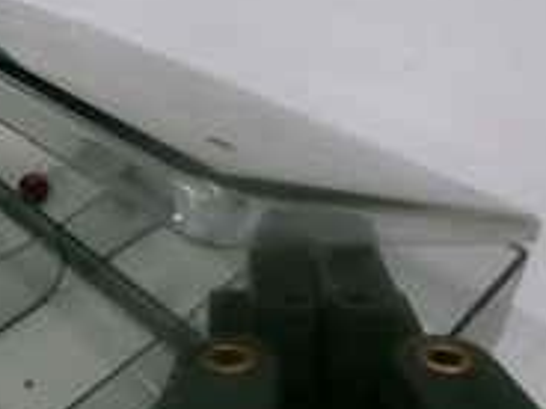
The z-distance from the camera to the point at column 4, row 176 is 10 inches.
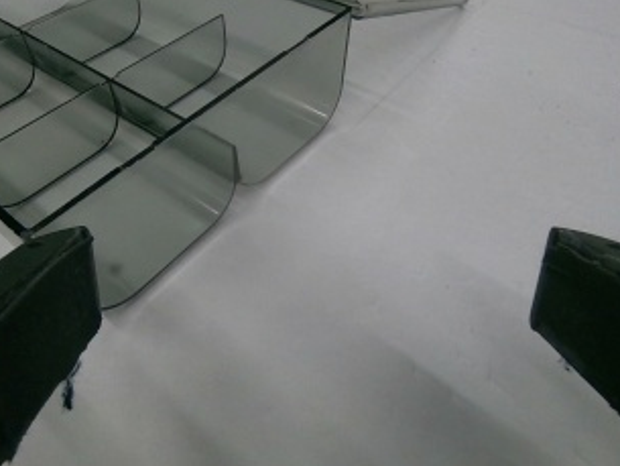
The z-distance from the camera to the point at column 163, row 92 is 7 inches.
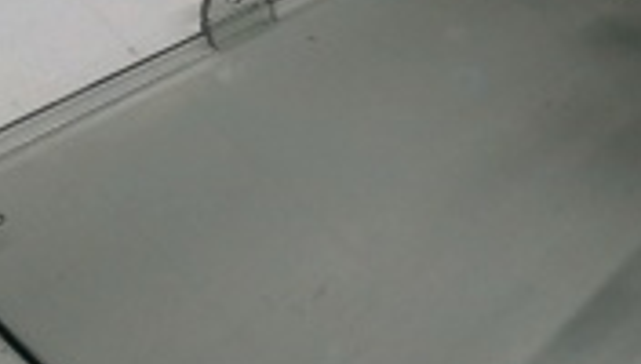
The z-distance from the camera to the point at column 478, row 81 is 8 inches.
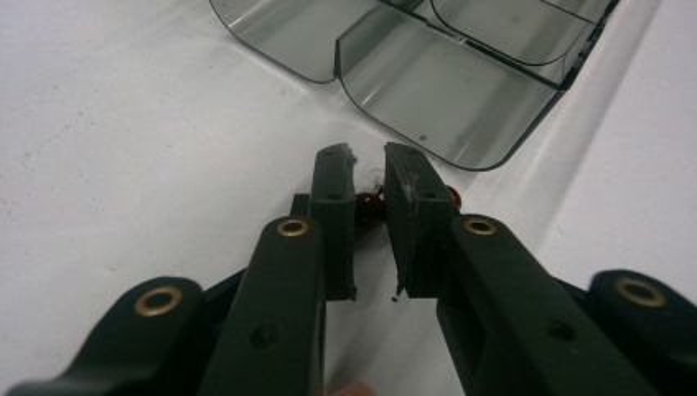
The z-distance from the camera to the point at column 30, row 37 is 5 inches.
